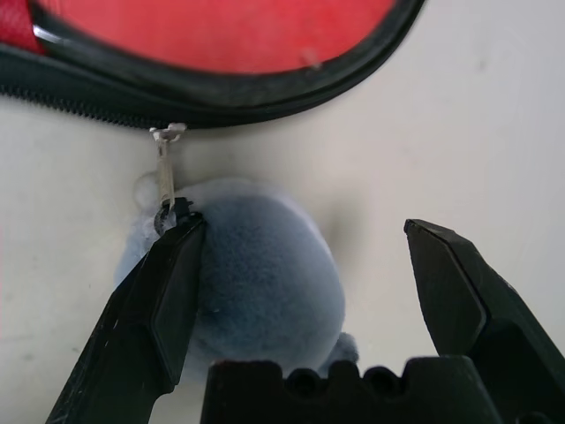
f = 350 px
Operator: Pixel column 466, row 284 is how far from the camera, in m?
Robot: About 0.083 m from the camera.
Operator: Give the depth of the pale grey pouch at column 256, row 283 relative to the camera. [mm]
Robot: 128 mm, roughly.
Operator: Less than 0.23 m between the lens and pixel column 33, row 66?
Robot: Yep.
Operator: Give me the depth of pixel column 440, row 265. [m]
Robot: About 0.098 m.
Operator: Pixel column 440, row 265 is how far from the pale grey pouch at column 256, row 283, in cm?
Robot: It comes to 6.3 cm.
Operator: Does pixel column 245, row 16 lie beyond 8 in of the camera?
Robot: Nope.
